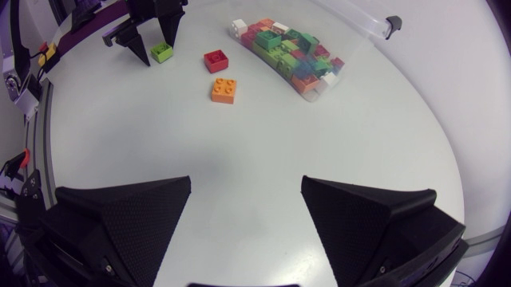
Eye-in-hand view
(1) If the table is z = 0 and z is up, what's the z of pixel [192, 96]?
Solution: It's 0.0 cm up.
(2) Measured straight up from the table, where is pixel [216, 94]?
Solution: It's 1.7 cm up.
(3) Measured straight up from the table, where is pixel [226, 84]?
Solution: It's 1.9 cm up.
